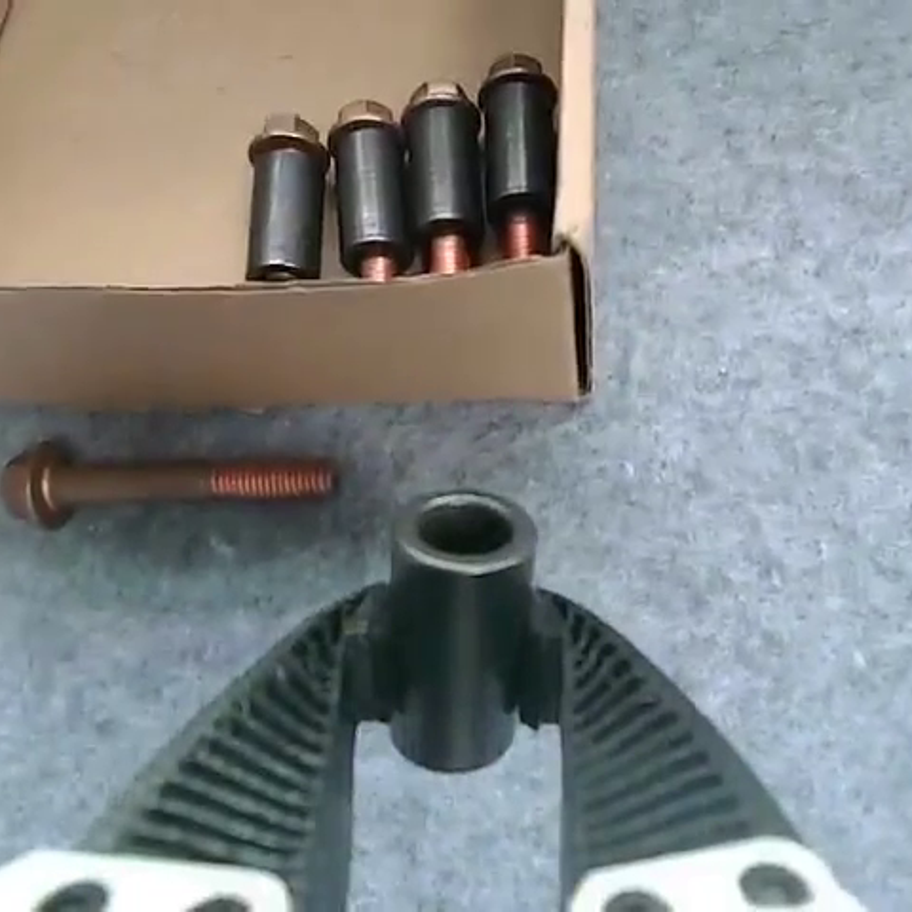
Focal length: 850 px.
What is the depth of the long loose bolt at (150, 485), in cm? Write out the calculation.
Actual span: about 7.7 cm
Edge pixels: (0, 485), (335, 485)
Span in pixels = 335 - 0 = 335 px
Distance = focal length * actual span / span in pixels = 850 * 7.7 / 335 = 19.5 cm
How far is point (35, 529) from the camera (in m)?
0.218
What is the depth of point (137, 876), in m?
0.073
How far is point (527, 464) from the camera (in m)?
0.213
